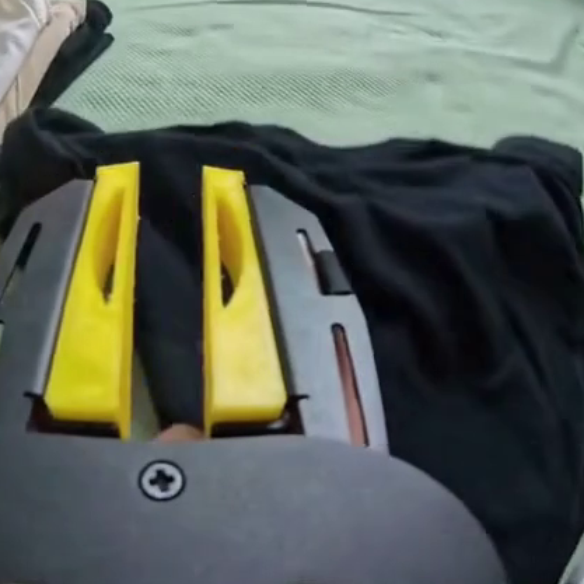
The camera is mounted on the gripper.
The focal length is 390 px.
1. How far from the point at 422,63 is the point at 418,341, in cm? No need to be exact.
38 cm
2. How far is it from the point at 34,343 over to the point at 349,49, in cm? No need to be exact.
51 cm
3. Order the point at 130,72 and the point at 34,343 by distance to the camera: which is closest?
the point at 34,343
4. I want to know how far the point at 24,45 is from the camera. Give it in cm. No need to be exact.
26 cm
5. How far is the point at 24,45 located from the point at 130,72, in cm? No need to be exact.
13 cm
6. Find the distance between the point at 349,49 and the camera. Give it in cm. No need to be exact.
44 cm
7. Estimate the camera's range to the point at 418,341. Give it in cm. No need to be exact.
25 cm
